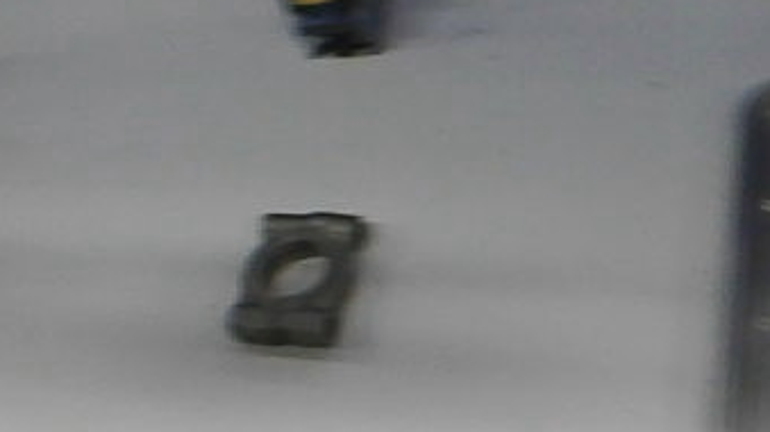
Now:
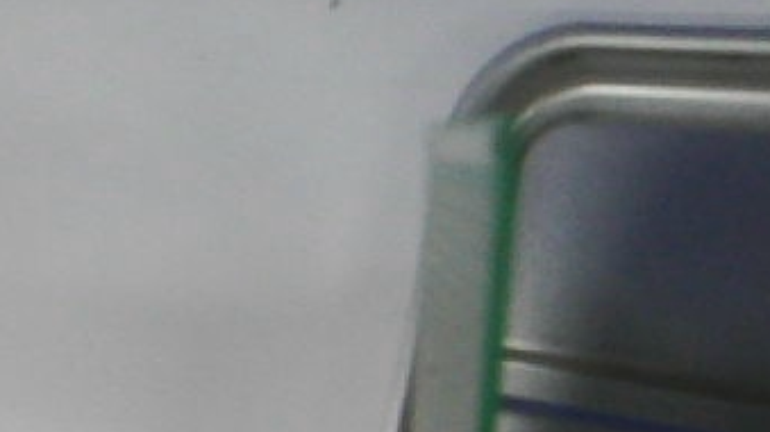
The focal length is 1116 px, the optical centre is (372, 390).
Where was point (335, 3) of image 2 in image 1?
[660, 83]
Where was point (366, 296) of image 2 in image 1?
[695, 192]
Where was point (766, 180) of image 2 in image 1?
out of view
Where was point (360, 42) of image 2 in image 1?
[676, 97]
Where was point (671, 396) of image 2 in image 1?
out of view
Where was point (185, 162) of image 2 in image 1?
[584, 149]
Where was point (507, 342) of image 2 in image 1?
out of view
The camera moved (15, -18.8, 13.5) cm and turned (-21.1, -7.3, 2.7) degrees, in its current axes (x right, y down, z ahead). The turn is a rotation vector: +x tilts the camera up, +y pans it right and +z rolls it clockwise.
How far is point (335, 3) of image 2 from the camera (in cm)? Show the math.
Match in image 1: (660, 83)
Lens distortion: small
Corrected for the turn = (660, 83) rotated by (21.1, 7.3, -2.7) degrees = (868, -488)
Shift in x = 868 - 335 = 533 px
Pixels from centre = 868 - 372 = 496 px
Depth = (focal length * move right - pixels from centre * move ahead) / shift = (1116 * 15 - 496 * 13.5) / 533 = (16740 - 6696) / 533 = 10044 / 533 = 18.8 cm
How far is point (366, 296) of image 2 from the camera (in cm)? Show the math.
Match in image 1: (695, 192)
Lens distortion: small
Corrected for the turn = (695, 192) rotated by (21.1, 7.3, -2.7) degrees = (901, -333)
Shift in y = -333 - 296 = -629 px
Pixels from centre = -333 - 390 = -723 px
Depth = (focal length * move down - pixels from centre * move ahead) / shift = (1116 * (-18.8) - (-723) * 13.5) / (-629) = (-20980.8 - (-9760.5)) / (-629) = -11220.3 / (-629) = 17.8 cm
